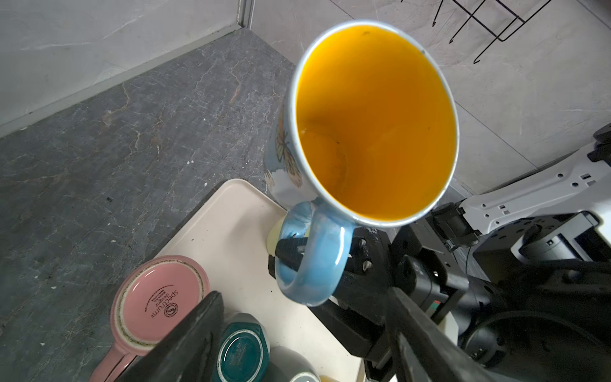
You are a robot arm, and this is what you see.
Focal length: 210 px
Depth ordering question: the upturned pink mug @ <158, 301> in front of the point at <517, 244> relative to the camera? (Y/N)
N
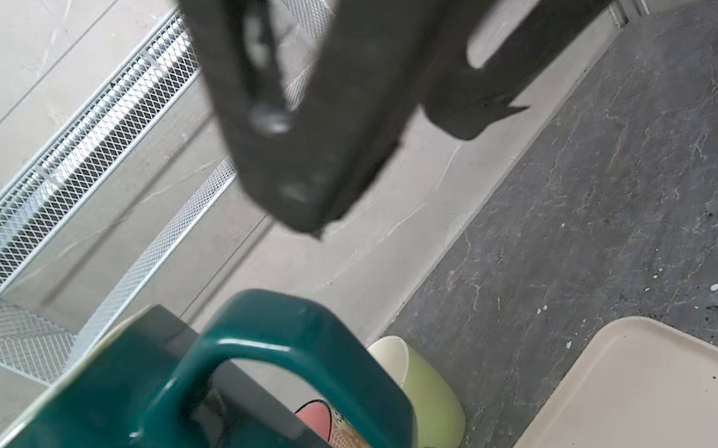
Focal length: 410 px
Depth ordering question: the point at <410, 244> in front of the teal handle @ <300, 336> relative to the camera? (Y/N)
N
